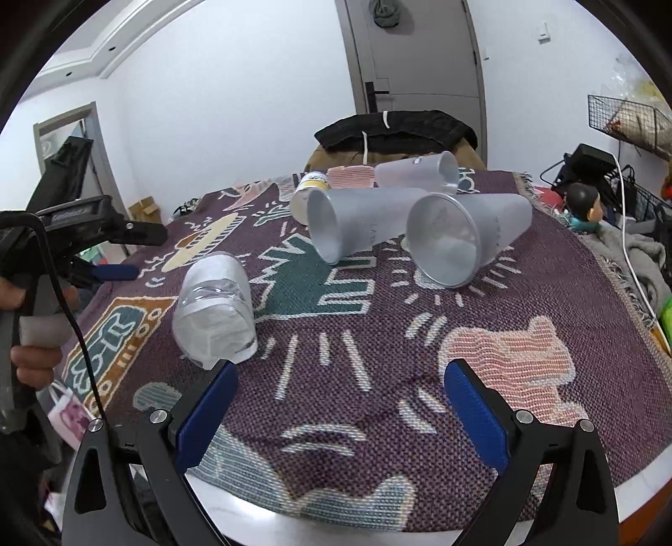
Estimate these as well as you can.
Q1. Where along the depth axis is the patterned cloth @ (336,361), counting from the camera?
A1. About 0.188 metres.

Q2. Work out which of the point at (419,191) and the point at (262,158) is closer to the camera.
A2. The point at (419,191).

Q3. camera to the point at (190,171) distance pls
A3. About 1.843 metres.

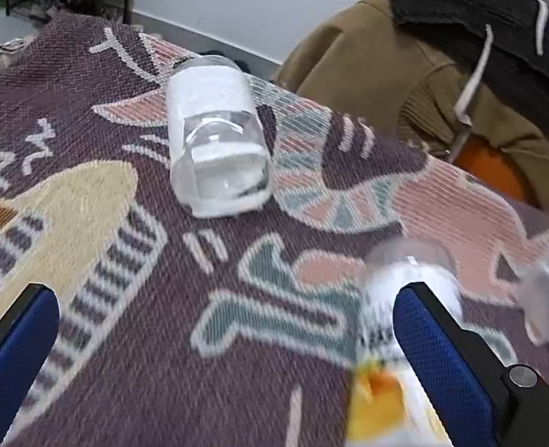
Q4. Where along the depth axis is the white wrap @ (209,90), counting from the camera?
A4. About 0.262 metres.

Q5. Work out which of the point at (0,270) and the black knit garment @ (510,41) is closer to the camera.
A5. The point at (0,270).

Q6. camera to the point at (193,27) distance pls
A6. About 1.656 metres.

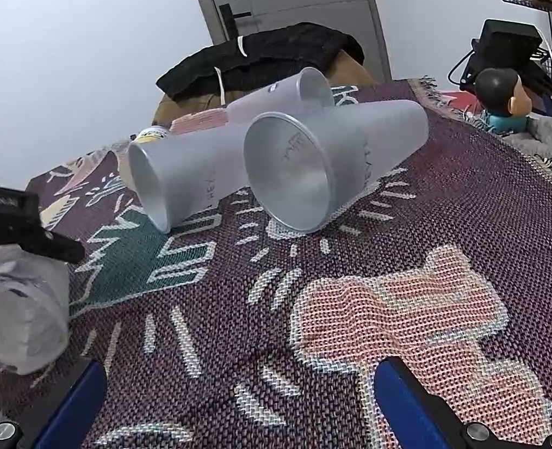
Q7. Where along the depth axis is the small figurine @ (501,102), counting from the camera?
A7. About 0.289 metres.

Q8. Work out which of the point at (153,92) and the woven purple rug @ (425,273) is closer to the camera.
A8. The woven purple rug @ (425,273).

Q9. camera to the point at (58,125) distance pls
A9. About 1.721 metres.

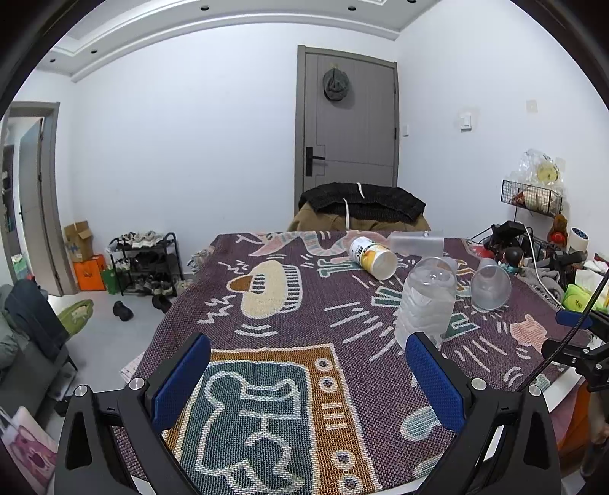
Q10. Where along the depth axis is the point at (122,211), counting from the camera?
A10. About 1.617 metres.

Q11. Work out which of the point at (182,430) and the point at (219,371) is closer to the camera.
A11. The point at (182,430).

Q12. camera to the point at (243,197) distance pls
A12. About 1.780 metres.

